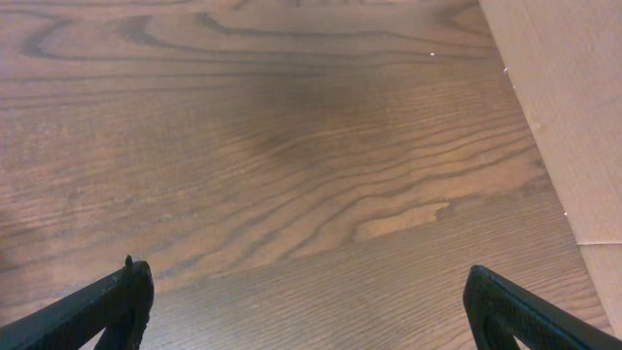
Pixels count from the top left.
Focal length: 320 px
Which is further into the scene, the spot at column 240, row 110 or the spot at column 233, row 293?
spot at column 240, row 110
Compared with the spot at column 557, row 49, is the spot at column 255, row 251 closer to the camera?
Yes
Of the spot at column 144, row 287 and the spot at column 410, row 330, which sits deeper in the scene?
spot at column 410, row 330
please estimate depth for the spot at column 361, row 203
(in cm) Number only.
33.8
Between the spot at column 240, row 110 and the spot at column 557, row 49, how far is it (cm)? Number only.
37.4
